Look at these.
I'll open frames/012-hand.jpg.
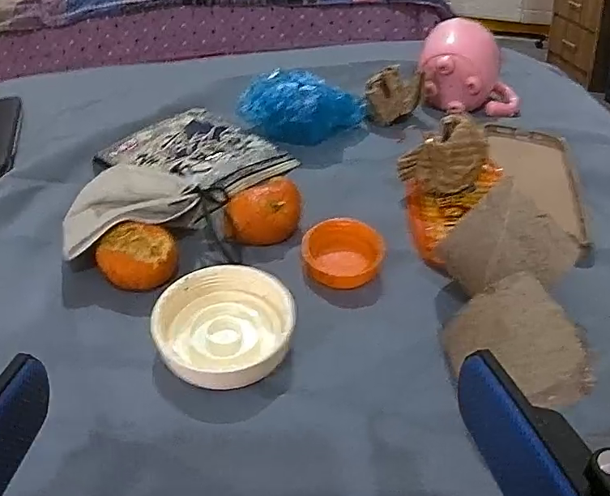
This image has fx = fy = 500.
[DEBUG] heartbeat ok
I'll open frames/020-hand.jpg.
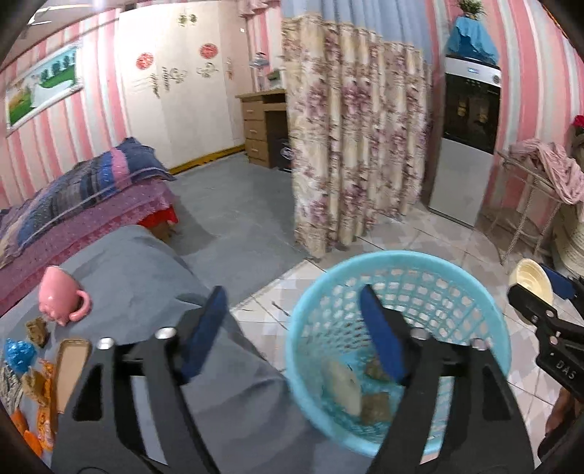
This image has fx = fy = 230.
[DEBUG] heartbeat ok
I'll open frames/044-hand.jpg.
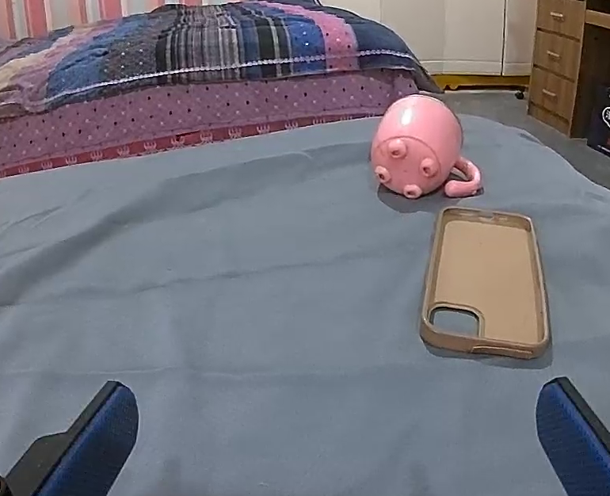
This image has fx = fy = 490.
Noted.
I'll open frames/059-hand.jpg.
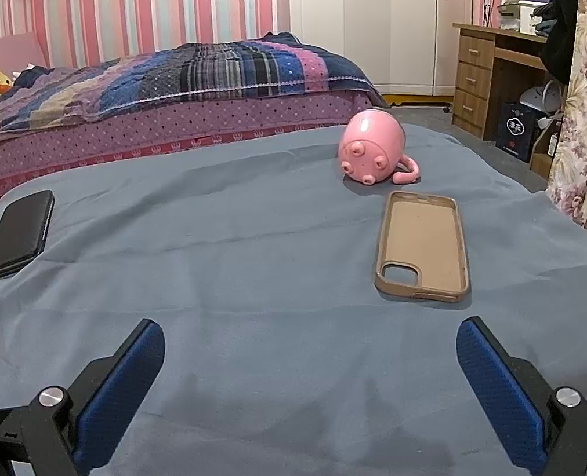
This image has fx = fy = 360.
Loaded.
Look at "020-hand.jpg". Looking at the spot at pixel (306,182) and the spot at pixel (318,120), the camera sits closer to the spot at pixel (318,120).
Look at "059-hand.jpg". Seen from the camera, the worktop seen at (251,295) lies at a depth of 26.9 cm.
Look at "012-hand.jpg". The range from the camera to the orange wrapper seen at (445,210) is 29.7 cm.
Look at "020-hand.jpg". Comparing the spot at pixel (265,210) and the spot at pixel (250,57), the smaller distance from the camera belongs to the spot at pixel (265,210).
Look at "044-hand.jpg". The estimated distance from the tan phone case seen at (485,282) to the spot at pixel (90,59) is 127.0 cm.
